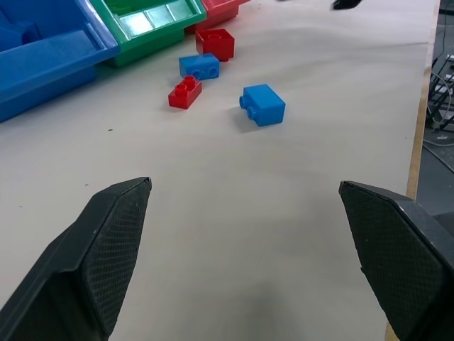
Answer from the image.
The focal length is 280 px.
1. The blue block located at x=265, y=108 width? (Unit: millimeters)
~27 millimeters
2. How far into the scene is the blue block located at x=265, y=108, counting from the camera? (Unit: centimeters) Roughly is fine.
~20 centimeters
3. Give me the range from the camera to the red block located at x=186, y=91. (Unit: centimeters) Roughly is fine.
~22 centimeters
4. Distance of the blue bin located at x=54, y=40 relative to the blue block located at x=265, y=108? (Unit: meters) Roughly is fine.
~0.16 meters
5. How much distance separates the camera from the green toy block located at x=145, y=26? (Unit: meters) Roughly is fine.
~0.25 meters
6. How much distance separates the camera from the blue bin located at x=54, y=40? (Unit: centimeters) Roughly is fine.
~20 centimeters
